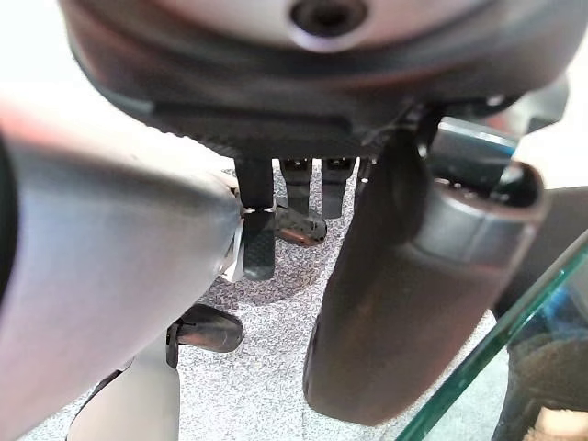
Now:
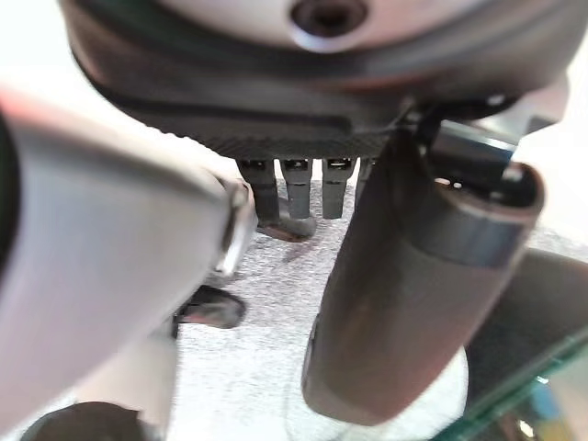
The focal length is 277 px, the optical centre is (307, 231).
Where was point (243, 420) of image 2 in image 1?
out of view
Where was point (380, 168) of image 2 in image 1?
on the gripper
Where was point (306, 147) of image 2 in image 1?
on the gripper
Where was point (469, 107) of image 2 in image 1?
on the gripper
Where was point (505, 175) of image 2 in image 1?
on the gripper
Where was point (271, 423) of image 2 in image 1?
out of view
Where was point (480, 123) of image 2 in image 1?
moved
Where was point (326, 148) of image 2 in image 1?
on the gripper
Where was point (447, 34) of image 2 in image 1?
on the gripper
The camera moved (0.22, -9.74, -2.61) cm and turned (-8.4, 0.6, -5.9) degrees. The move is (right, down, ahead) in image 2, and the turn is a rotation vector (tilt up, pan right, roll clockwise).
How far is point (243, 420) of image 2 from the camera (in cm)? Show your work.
In image 1: out of view, so can't triangulate
Depth by eye ≈ 63.8 cm
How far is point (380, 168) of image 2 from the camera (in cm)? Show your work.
In image 1: it moves with the camera, so can't triangulate
Depth by eye ≈ 6.4 cm
